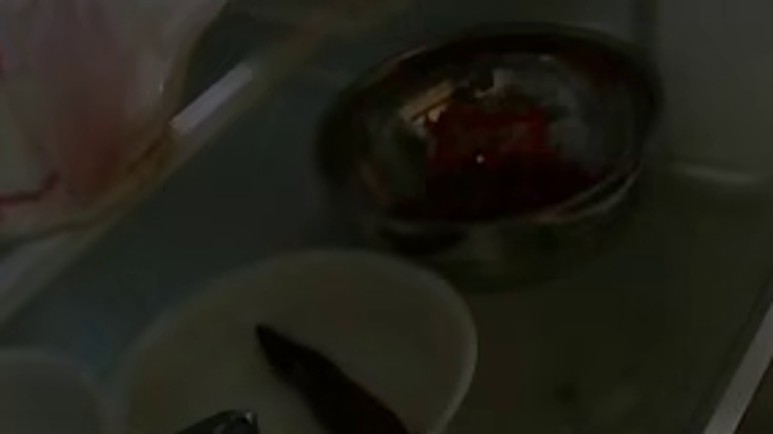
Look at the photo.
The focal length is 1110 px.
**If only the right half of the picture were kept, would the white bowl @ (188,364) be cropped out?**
Yes

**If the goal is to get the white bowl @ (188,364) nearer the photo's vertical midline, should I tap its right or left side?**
Left

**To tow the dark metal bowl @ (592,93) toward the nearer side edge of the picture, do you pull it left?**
No

